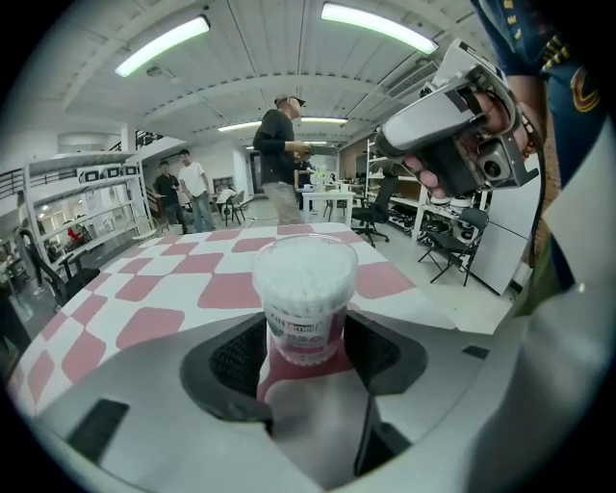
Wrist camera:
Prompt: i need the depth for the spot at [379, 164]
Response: 321.0 centimeters or so.

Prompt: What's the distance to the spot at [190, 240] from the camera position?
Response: I'd say 31.3 centimeters.

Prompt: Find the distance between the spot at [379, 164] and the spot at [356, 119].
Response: I get 186.6 centimeters.

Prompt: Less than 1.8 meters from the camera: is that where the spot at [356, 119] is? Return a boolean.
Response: false

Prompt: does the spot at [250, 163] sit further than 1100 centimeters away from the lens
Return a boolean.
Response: false

